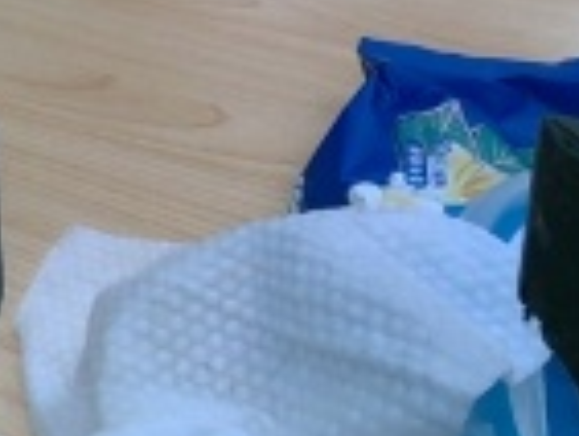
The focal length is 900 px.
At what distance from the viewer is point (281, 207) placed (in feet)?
0.822

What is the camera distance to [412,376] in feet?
0.477

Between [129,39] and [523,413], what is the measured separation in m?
0.195

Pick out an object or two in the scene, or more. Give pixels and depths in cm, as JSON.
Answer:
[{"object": "white wipe", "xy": [248, 372], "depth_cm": 16.9}]

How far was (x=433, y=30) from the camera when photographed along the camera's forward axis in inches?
12.24

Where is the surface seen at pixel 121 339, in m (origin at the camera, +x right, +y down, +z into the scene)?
(-0.032, 0.022, 0.168)

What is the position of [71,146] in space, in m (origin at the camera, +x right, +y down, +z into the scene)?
(-0.067, -0.022, 0.266)

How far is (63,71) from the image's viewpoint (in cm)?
29.2

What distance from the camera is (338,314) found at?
0.526 ft

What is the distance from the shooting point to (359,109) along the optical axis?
0.726ft

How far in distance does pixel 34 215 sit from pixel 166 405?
0.105 m

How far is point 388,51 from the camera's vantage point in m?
0.257

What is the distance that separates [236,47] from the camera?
0.303 m

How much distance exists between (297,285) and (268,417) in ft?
0.079
